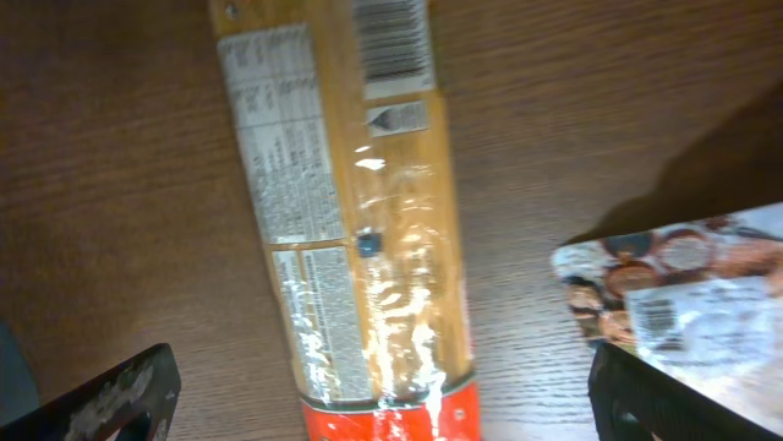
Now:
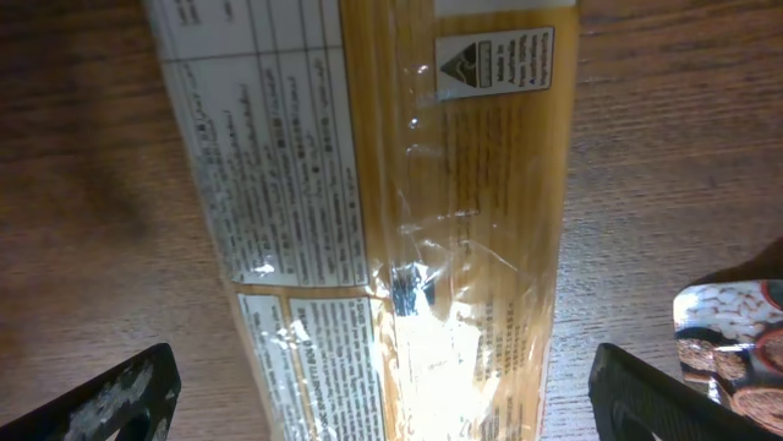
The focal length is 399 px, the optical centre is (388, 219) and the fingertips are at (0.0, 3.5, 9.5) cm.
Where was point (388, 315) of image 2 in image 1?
[357, 257]
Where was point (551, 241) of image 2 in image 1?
[446, 211]
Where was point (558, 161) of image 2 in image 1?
[442, 166]
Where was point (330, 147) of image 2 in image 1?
[320, 163]
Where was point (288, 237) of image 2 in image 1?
[300, 213]
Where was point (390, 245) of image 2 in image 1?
[354, 215]
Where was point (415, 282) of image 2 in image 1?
[370, 236]
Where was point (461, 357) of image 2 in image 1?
[403, 285]
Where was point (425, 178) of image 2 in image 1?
[369, 177]
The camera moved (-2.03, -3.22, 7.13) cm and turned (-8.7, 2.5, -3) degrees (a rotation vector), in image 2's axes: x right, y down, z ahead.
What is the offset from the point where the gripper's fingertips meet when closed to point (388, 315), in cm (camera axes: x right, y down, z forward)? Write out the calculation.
Same point in image 1: (357, 257)
Lens distortion: small
Without the rotation = (357, 257) rotated by (8.7, -2.5, 3) degrees = (339, 194)
Disparity in y = 194 − 315 = -121 px
Pixels from centre = 194 − 219 = -25 px
Depth = (focal length × move down − pixels from centre × move ahead) ÷ disparity = (399 × (-3.22) − (-25) × 7.13) ÷ (-121) = (-1284.78 − (-178.25)) ÷ (-121) = -1106.53 ÷ (-121) = 9.1 cm
Right of the camera = (x − centre x) × depth ÷ focal length = (388 − 388) × 9.1 ÷ 399 = 0.0 cm
Down from the camera = (y − centre y) × depth ÷ focal length = (315 − 219) × 9.1 ÷ 399 = 2.2 cm
Offset = (right, down, depth) − fingertips = (0.0, 2.2, 9.1) − (0.0, 3.5, 9.5) = (0.0, -1.3, -0.4) cm
Between the fingers? maybe
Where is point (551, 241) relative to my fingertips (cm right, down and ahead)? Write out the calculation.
Same point in image 1: (446, 211)
Lens distortion: small
Without the rotation = (446, 211) rotated by (8.7, -2.5, 3) degrees = (431, 153)
Disparity in x = 431 − 551 = -120 px
Pixels from centre = 431 − 388 = 43 px
Depth = (focal length × move right − pixels from centre × move ahead) ÷ disparity = (399 × (-2.03) − 43 × 7.13) ÷ (-120) = (-809.97 − 306.59) ÷ (-120) = -1116.56 ÷ (-120) = 9.3 cm
Right of the camera = (x − centre x) × depth ÷ focal length = (551 − 388) × 9.3 ÷ 399 = 3.8 cm
Down from the camera = (y − centre y) × depth ÷ focal length = (241 − 219) × 9.3 ÷ 399 = 0.5 cm
Offset = (right, down, depth) − fingertips = (3.8, 0.5, 9.3) − (0.0, 3.5, 9.5) = (3.8, -3.0, -0.2) cm
Between the fingers? no
